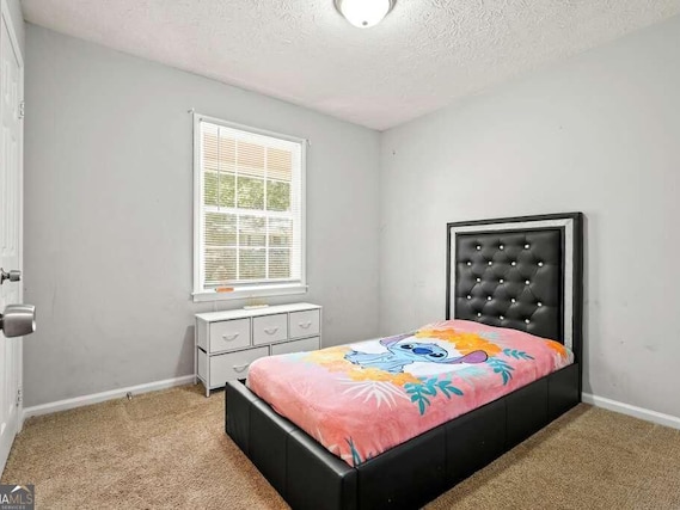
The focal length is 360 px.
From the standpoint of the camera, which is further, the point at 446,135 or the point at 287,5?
the point at 446,135

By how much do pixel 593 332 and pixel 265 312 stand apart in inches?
96.3

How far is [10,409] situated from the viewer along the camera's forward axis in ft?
6.24

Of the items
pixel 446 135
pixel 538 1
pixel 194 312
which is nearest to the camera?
pixel 538 1

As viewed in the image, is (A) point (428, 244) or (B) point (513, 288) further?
(A) point (428, 244)

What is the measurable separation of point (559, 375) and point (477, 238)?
1.23 meters

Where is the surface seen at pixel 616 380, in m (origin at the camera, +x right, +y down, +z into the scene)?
(1.87, 0.85, 2.40)

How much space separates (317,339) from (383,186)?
1.93 metres

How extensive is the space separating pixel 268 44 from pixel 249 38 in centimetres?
13

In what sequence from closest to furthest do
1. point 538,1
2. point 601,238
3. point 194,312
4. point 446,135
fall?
point 538,1 < point 601,238 < point 194,312 < point 446,135

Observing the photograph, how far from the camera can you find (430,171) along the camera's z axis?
141 inches

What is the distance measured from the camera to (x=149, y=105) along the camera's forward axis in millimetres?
2707

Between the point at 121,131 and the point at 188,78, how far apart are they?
0.70m

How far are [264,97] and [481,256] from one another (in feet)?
7.89

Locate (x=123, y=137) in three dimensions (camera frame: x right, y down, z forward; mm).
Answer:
(-1583, -857, 2602)

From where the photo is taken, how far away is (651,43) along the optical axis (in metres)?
2.24

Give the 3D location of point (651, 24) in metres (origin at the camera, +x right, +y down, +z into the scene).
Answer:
(1.97, -1.46, 2.24)

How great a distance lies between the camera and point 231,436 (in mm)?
2040

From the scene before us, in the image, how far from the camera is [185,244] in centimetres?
286

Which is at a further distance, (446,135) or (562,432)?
(446,135)

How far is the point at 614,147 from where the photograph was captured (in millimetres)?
2399

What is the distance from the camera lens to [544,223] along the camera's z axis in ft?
8.76

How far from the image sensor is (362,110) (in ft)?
11.7
